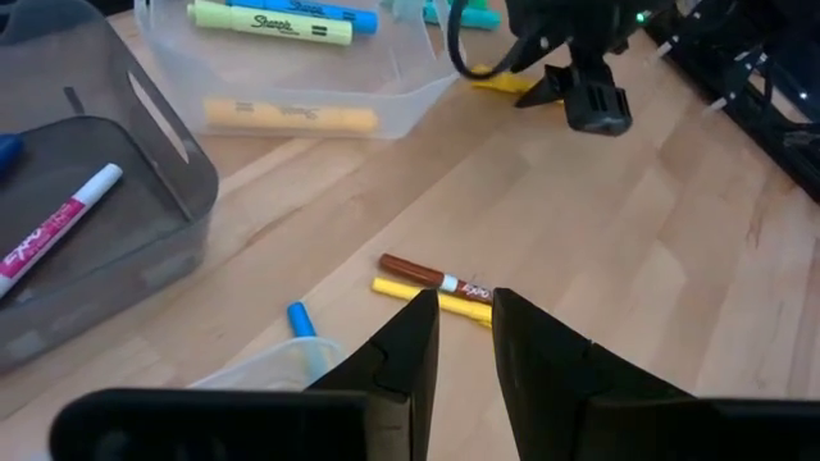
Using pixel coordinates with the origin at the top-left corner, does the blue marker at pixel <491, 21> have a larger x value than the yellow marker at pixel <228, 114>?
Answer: yes
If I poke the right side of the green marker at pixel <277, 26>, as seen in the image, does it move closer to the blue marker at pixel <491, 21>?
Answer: no
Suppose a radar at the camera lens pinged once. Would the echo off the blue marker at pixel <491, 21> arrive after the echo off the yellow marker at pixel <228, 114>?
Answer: yes
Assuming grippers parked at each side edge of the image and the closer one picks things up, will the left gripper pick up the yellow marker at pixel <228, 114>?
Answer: yes
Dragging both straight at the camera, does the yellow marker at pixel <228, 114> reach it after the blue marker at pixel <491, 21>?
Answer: no
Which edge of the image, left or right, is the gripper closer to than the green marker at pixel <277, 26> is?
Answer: right
